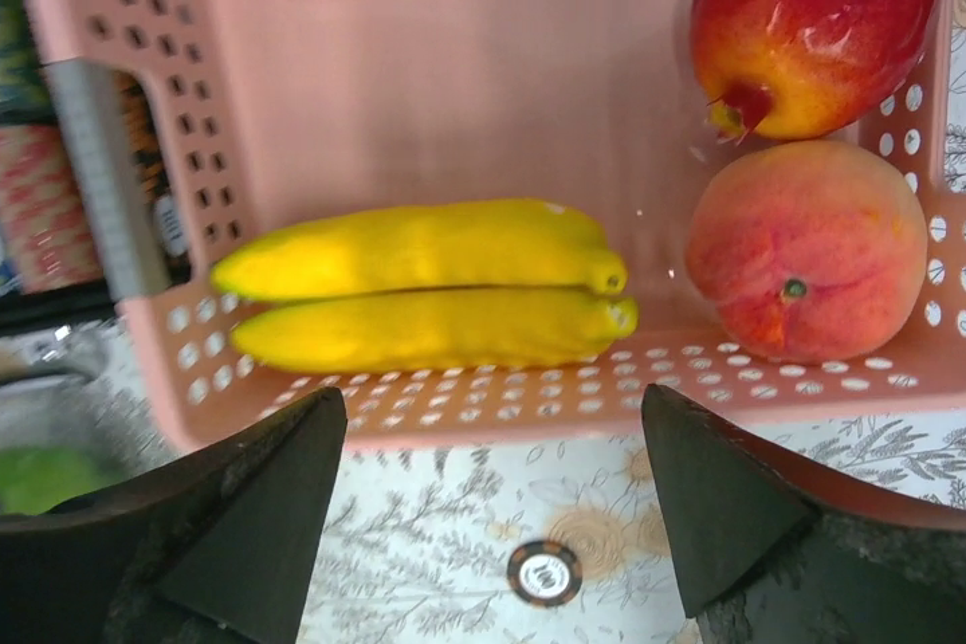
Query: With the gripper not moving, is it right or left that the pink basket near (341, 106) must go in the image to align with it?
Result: Right.
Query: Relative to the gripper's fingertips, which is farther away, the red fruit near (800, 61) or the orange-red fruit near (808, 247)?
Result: The red fruit.
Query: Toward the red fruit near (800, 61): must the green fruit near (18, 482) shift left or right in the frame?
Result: Right.
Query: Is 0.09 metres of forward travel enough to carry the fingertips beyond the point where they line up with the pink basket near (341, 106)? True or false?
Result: False.
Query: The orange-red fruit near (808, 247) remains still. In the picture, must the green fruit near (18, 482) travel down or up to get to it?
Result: Up.
